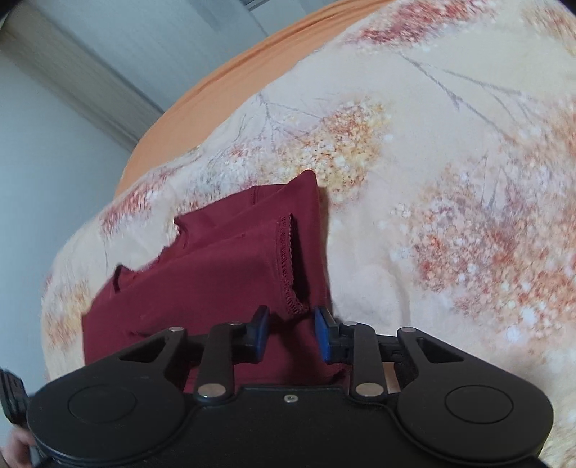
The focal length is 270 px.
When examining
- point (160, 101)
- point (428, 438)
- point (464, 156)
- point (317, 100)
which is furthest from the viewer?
point (160, 101)

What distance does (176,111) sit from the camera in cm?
95.1

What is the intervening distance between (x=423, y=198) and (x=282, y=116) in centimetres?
21.6

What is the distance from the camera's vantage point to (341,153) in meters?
0.24

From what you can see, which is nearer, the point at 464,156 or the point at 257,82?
the point at 464,156

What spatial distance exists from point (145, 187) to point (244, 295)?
0.31 metres

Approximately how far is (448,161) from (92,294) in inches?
21.81

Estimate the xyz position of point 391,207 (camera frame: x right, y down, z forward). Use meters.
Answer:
(0.074, -0.030, 0.187)

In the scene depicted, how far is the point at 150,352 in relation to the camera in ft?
0.25

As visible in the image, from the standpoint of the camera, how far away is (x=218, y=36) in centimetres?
155.3

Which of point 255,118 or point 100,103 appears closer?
point 255,118

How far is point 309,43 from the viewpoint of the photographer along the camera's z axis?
0.63m

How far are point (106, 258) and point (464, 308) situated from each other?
0.50 meters

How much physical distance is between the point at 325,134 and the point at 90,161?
2.28 meters

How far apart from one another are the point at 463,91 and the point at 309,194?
18.0 cm

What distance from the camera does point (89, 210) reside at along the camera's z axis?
62.30 inches

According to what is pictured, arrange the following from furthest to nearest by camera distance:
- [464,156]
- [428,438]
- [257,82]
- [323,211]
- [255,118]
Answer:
[257,82]
[255,118]
[323,211]
[464,156]
[428,438]

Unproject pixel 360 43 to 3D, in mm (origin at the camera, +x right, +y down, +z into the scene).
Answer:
(94, -279, 280)

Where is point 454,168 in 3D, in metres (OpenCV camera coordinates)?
(0.123, -0.060, 0.170)

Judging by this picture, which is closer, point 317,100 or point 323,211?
point 323,211

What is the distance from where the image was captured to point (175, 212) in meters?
0.33

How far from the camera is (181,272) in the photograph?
219mm

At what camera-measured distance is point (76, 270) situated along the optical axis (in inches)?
17.18
